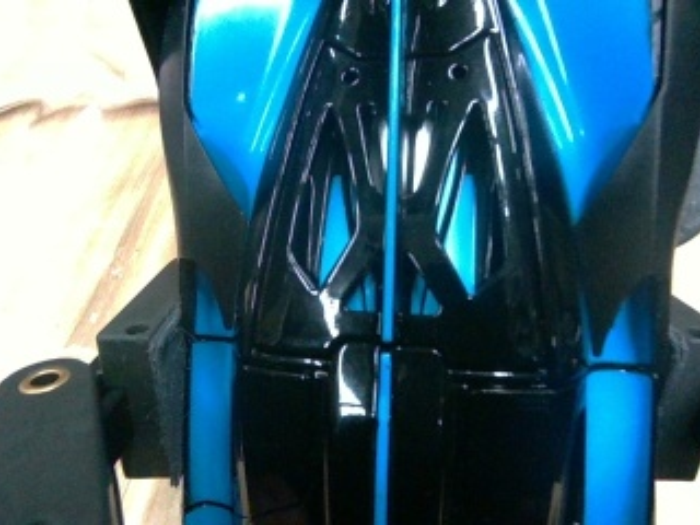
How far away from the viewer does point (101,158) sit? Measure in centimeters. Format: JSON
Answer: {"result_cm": 21.3}
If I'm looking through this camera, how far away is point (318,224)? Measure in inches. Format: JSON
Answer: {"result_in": 2.4}
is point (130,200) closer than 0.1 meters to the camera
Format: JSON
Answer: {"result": false}
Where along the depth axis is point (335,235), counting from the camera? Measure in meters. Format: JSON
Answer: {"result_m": 0.062}
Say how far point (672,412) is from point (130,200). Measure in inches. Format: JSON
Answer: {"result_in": 7.6}
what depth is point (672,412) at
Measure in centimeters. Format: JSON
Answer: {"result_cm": 7.2}
